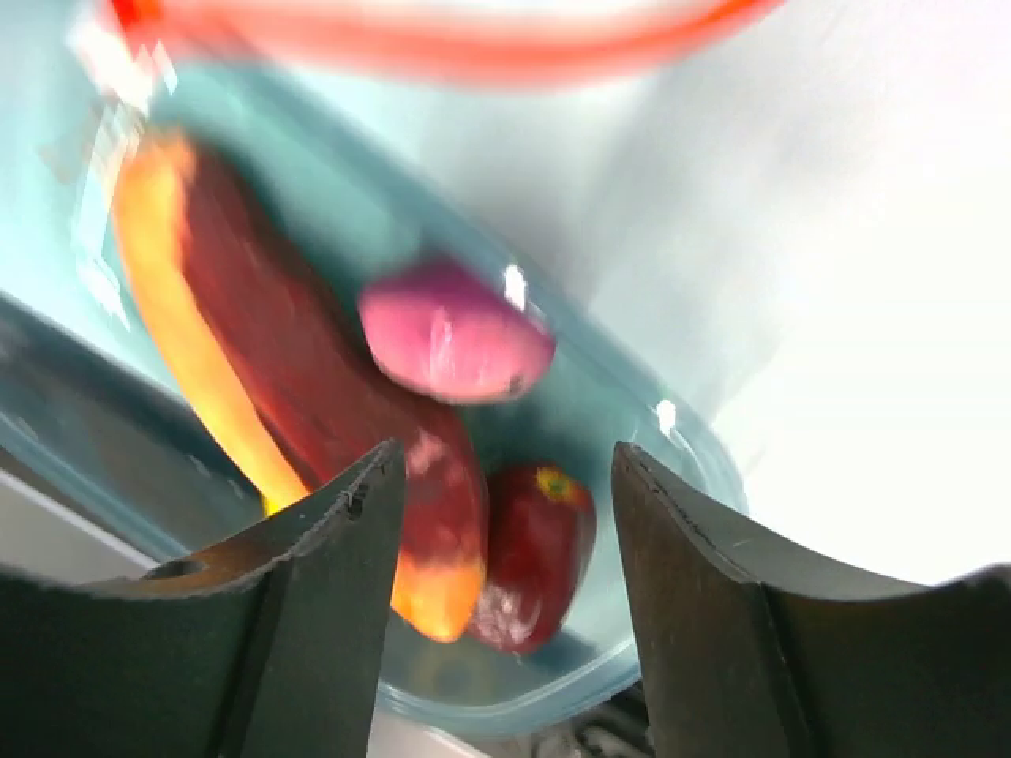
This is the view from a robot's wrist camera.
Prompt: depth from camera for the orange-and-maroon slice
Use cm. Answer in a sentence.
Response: The camera is separated from the orange-and-maroon slice by 26.8 centimeters.

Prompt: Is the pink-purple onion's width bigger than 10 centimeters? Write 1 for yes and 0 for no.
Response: 0

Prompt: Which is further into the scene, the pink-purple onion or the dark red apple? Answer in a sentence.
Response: Between the pink-purple onion and the dark red apple, the greater distance from the camera belongs to the dark red apple.

